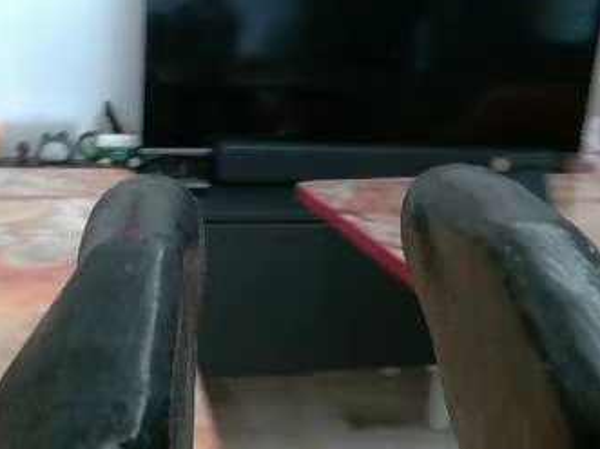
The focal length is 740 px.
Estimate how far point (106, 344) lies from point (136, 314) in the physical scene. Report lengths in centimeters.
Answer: About 0.4 cm.
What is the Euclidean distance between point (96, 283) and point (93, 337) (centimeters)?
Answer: That's roughly 0.8 cm.
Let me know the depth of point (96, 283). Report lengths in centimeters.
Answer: Depth: 6.8 cm.
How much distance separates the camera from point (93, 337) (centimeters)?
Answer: The depth is 6.2 cm.
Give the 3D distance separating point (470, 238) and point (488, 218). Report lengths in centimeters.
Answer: The distance is about 0.3 cm.
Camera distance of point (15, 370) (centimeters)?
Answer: About 6.2 cm from the camera.
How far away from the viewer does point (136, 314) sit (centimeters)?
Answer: Roughly 6.4 cm from the viewpoint.
